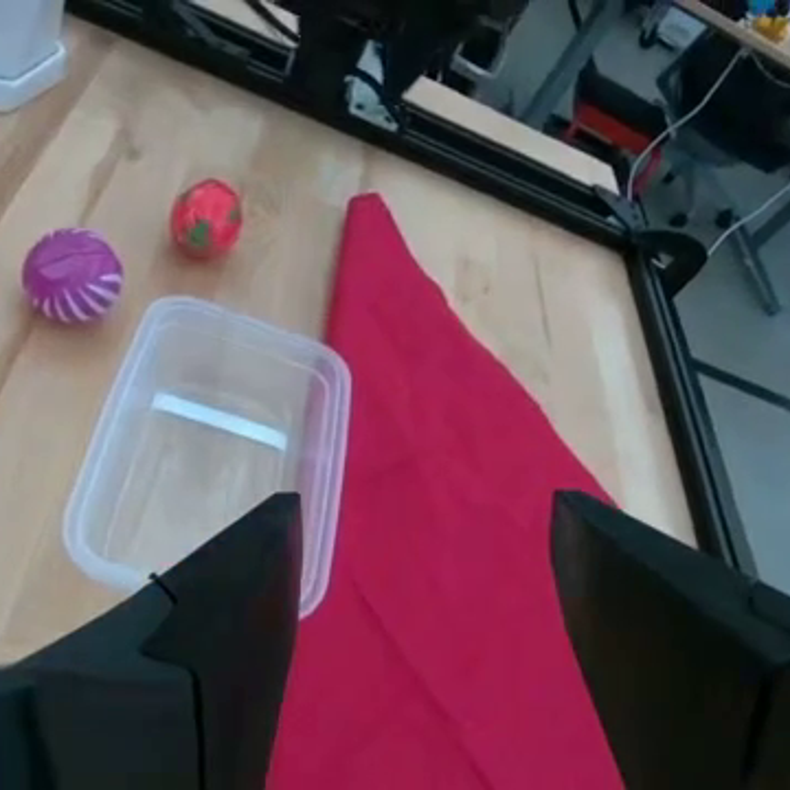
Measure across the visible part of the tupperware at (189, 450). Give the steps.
Actual size ~ 12.2 cm
Opposite edges: (94, 435), (341, 476)
Size in pixels = sqrt((341 - 94)**2 + (476 - 435)**2) = 250 px
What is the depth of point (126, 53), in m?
0.61
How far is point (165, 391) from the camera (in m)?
0.42
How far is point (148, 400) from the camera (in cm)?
40.3
